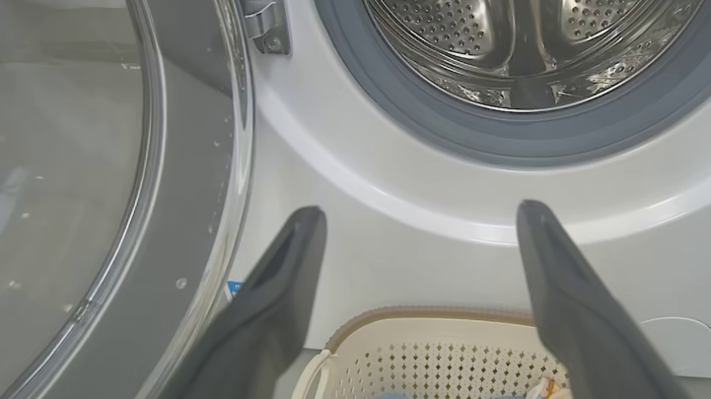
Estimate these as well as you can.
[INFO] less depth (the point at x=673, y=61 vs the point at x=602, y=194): The point at x=673, y=61.
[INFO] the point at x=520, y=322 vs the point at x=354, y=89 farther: The point at x=520, y=322.
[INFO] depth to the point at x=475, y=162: 0.417 m.
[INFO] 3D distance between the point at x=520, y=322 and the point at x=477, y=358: 0.068 m.
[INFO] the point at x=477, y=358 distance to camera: 0.527 m.
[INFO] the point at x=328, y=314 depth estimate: 0.558 m.
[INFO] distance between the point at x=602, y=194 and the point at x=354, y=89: 0.235 m.
